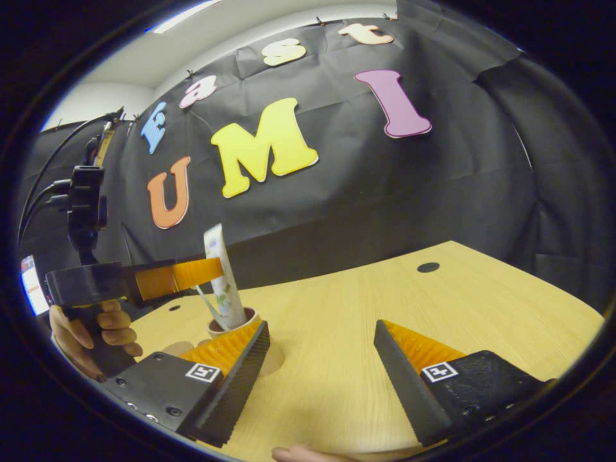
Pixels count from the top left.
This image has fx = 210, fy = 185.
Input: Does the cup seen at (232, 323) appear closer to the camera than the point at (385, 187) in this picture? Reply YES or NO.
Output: YES
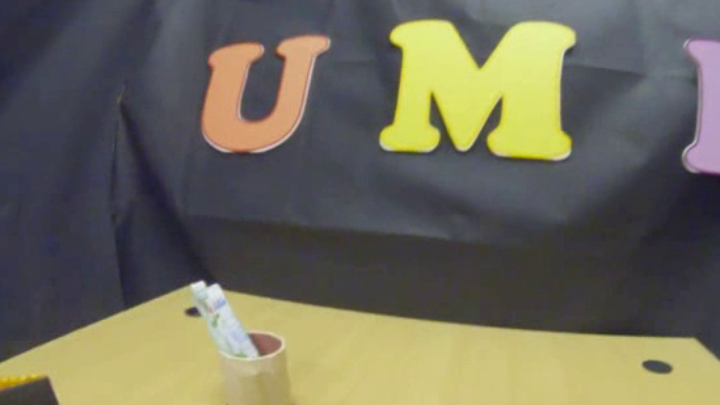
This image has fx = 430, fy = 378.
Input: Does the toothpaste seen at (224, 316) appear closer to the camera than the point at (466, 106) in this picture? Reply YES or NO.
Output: YES
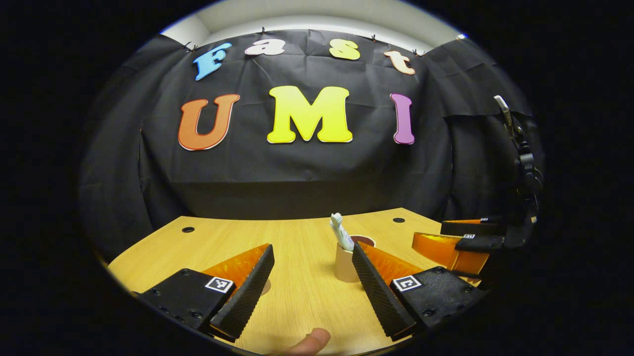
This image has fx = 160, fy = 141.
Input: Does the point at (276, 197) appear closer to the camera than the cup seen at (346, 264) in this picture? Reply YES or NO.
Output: NO
